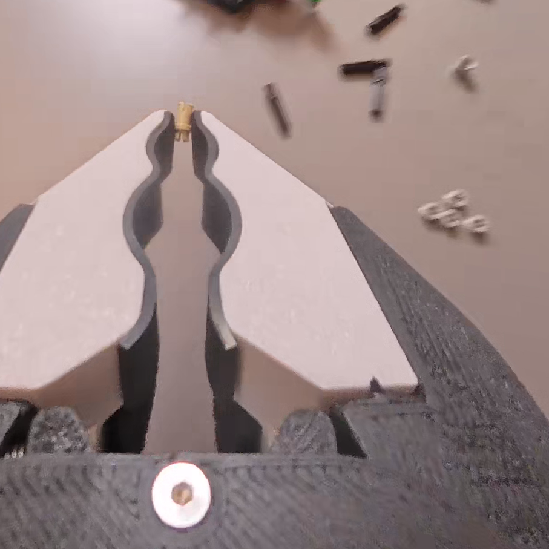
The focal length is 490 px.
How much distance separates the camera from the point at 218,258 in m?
0.21

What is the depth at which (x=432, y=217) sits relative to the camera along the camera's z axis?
228 mm

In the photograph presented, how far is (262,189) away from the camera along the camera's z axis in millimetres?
101

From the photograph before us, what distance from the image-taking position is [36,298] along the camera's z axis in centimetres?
7.4

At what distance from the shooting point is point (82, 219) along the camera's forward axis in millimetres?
87

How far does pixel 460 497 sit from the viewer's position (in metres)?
0.07

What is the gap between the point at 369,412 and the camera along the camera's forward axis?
0.232 ft

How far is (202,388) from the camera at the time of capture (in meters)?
0.20
